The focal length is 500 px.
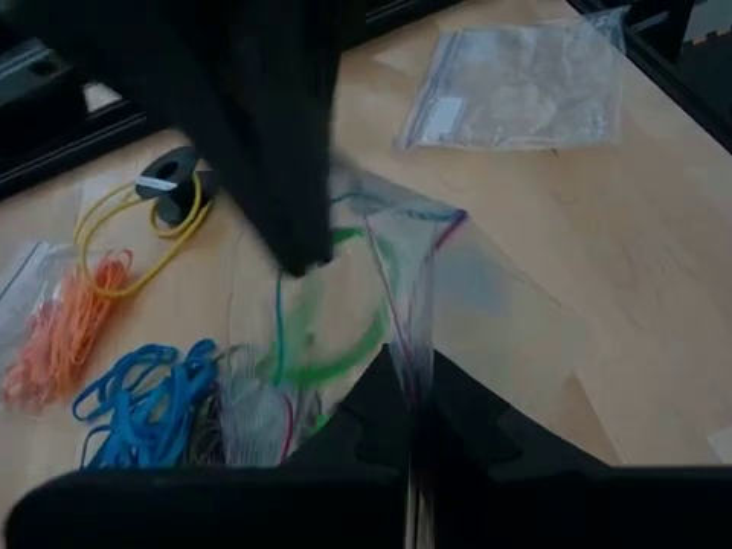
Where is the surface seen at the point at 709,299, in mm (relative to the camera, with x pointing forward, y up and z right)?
(282, -15, 199)

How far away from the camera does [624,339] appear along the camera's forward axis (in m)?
0.28

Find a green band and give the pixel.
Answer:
(331, 339)

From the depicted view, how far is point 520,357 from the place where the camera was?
0.973 feet

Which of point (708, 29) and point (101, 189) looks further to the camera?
point (708, 29)

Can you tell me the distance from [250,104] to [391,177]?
315 mm

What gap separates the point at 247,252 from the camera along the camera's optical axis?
1.373 ft

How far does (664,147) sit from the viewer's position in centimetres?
35.0

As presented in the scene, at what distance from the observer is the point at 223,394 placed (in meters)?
0.34

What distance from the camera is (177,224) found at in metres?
0.46

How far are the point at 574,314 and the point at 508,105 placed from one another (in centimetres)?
20.3

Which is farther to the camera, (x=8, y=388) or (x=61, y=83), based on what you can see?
(x=8, y=388)

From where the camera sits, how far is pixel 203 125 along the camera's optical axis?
10.9cm

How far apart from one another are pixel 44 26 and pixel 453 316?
26.5 centimetres

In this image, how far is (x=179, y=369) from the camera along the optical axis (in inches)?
13.38

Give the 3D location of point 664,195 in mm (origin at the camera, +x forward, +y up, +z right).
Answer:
(329, 53, 201)

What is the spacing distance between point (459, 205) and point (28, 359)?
0.37 meters

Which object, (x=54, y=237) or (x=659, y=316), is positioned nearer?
(x=659, y=316)
